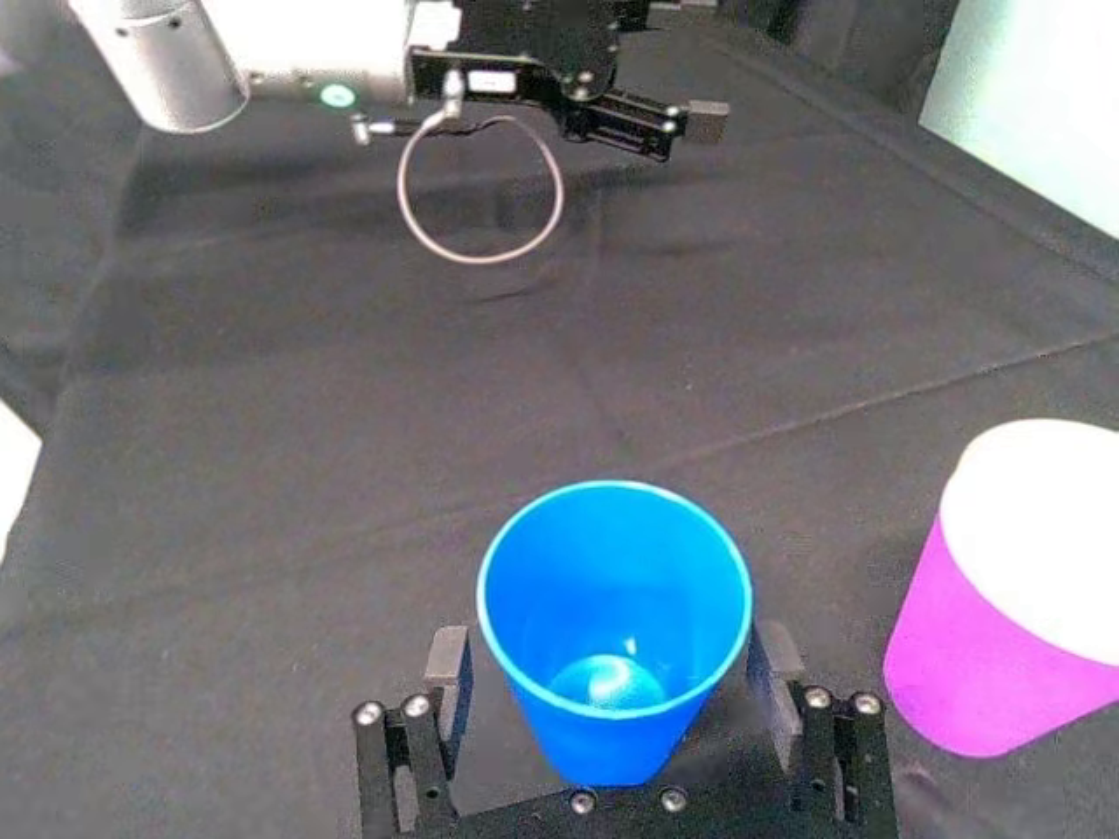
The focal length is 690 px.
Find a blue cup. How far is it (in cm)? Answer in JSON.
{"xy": [616, 595], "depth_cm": 21.3}
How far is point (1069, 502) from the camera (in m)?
0.170
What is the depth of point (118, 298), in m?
0.395
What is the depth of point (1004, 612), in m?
0.156
